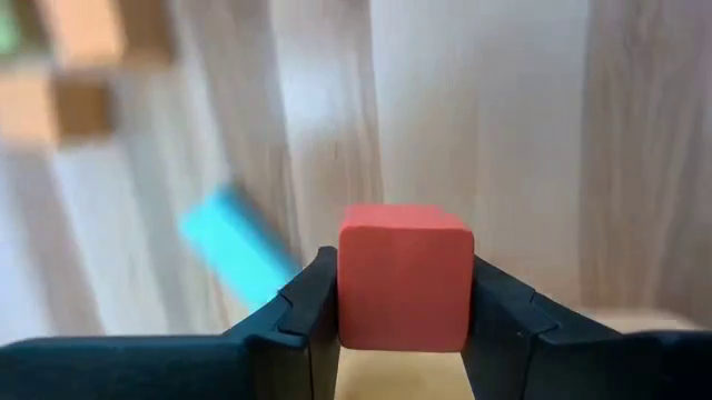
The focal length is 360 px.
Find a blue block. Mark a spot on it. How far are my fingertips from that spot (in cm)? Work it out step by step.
Where the fingertips would meet: at (392, 265), depth ≈ 11.0 cm
Blue block: at (236, 245), depth ≈ 17.5 cm
Ahead = object depth - fingertip depth = 17.5 - 11.0 = 6.5 cm
Right of the fingertips ≈ -7.0 cm
Down from the fingertips ≈ 0.2 cm
Total distance = sqrt(ahead^2 + right^2 + down^2) = sqrt(6.5^2 + (-7.0)^2 + 0.2^2) = 9.6 cm
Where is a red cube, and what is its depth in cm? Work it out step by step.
Position in the image: (403, 276)
Opposite edges: (337, 278), (473, 278)
Apparent size = 473 - 337 = 136 px
Real size ≈ 2.9 cm
Depth = focal length * real size / apparent size = 360 * 2.9 / 136 = 7.7 cm
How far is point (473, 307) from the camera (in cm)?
8.1
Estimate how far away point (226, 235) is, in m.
0.174
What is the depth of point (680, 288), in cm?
17.4
